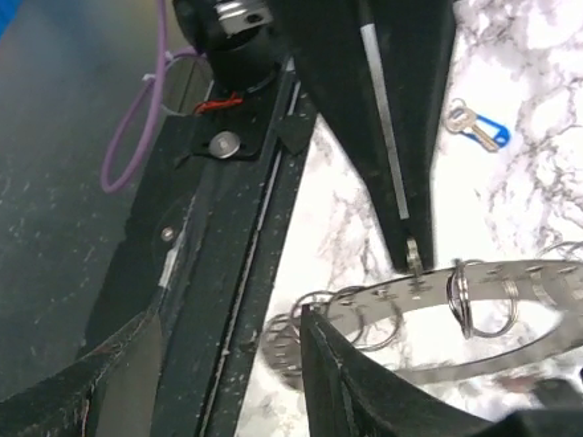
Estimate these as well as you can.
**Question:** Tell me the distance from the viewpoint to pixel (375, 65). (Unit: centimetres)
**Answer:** 11.7

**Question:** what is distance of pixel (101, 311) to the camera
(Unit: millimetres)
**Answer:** 436

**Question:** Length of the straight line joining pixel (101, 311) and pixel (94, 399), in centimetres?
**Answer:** 38.1

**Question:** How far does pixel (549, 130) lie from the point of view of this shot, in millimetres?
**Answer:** 437

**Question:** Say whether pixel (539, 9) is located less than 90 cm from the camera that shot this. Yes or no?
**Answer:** yes

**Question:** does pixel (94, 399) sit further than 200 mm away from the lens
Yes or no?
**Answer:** no

